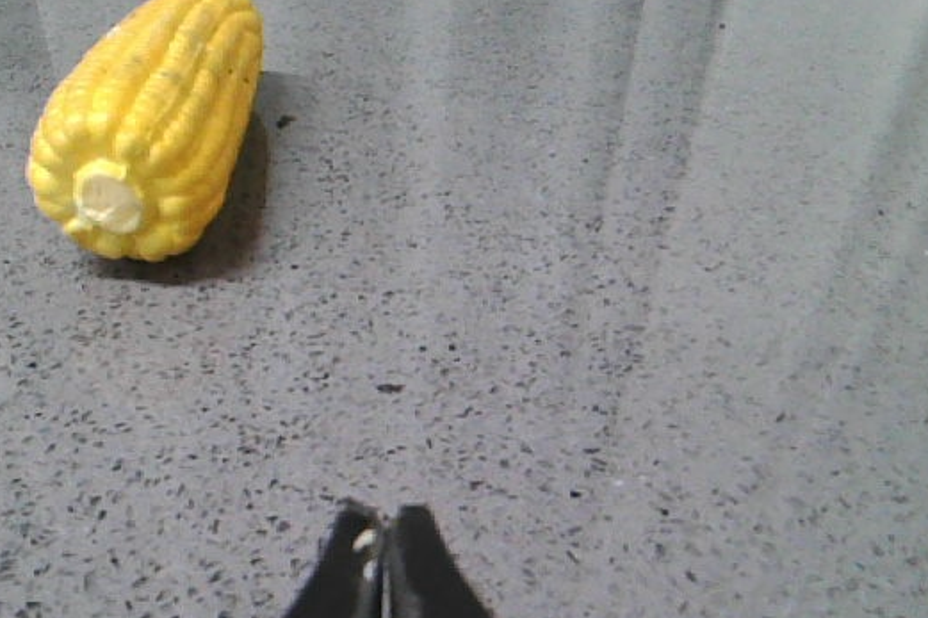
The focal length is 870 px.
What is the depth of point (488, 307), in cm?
23.7
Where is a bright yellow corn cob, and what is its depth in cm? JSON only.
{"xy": [150, 116], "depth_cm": 21.9}
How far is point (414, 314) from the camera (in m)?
0.233
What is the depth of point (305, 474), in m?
0.186
